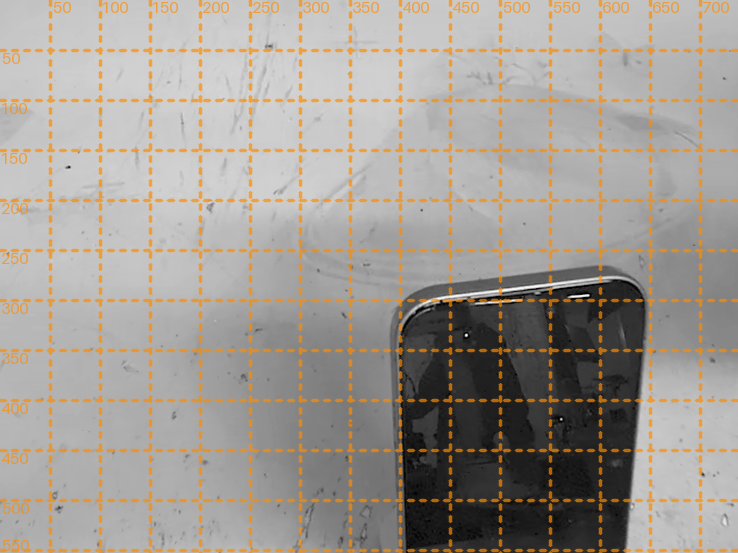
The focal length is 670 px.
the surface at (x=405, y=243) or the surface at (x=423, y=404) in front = surface at (x=423, y=404)
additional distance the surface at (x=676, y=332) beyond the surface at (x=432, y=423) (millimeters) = 191
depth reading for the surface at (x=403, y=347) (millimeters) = 179
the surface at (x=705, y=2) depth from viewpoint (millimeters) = 528
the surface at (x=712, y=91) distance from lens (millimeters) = 479
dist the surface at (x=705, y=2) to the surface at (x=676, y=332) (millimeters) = 290
